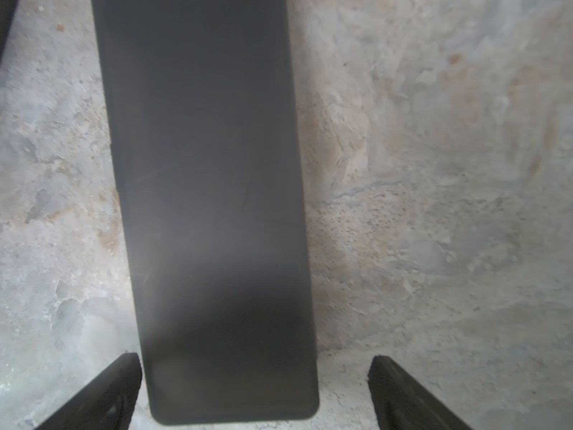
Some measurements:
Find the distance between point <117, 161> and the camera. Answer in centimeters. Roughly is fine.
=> 10 centimeters
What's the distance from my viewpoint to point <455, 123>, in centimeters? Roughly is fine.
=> 12 centimeters
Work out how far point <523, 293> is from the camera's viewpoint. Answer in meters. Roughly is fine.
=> 0.12 meters
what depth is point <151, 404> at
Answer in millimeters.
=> 98 millimeters
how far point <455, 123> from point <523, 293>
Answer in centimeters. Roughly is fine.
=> 8 centimeters
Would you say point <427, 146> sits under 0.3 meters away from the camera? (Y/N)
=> Y
